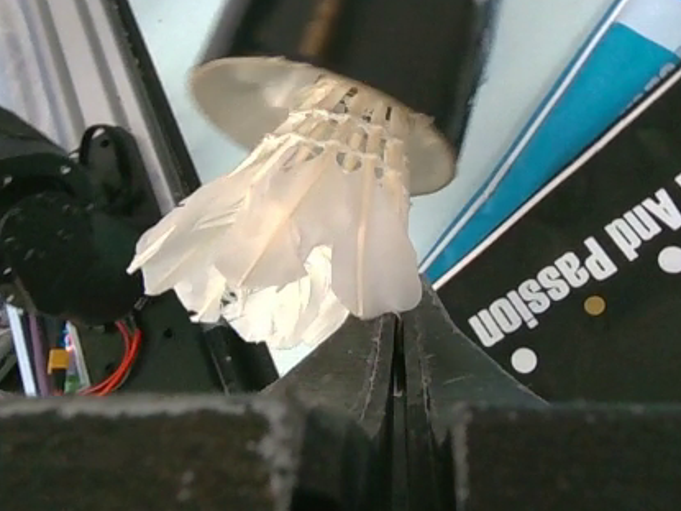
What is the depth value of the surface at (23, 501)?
34 millimetres
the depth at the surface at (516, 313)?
278 millimetres
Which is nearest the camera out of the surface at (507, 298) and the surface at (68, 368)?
the surface at (507, 298)
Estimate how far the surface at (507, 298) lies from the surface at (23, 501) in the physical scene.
263 millimetres
